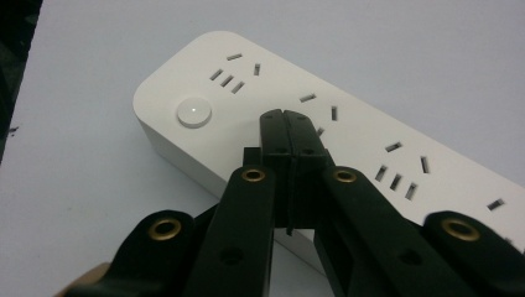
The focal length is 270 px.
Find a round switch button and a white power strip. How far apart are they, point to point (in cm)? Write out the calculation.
Round switch button: pixel (193, 111), depth ≈ 11.2 cm
White power strip: pixel (346, 133), depth ≈ 11.1 cm
Gap in the image plane ≈ 6.4 cm
Depth gap = 11.2 - 11.1 = 0.1 cm
Straight-line distance = √(gap in the image plane² + depth gap²) = √(6.4² + 0.1²) = 6.4 cm
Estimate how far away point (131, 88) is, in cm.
15.7
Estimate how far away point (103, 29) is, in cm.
17.9
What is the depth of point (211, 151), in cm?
10.6
